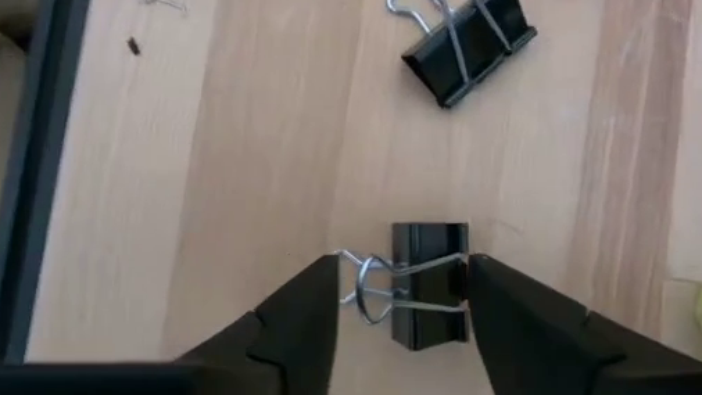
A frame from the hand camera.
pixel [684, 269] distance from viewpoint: 119 millimetres
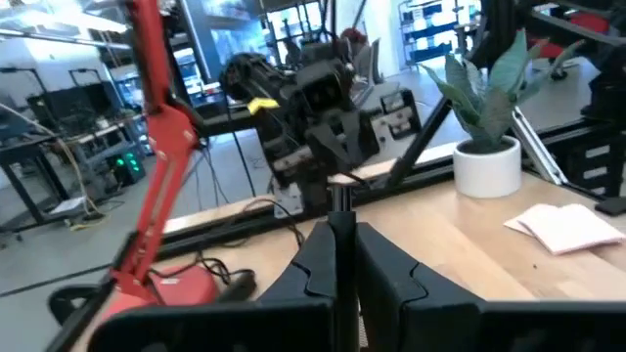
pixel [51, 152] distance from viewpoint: 3451 millimetres
